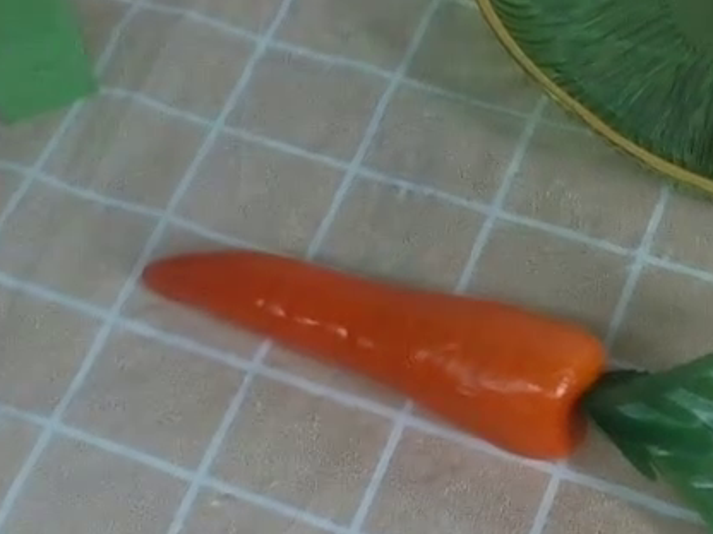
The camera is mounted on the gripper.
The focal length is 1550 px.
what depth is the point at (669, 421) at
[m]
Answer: 0.422m.
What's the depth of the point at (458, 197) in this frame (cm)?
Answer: 49.6cm.
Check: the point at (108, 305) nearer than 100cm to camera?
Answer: Yes.
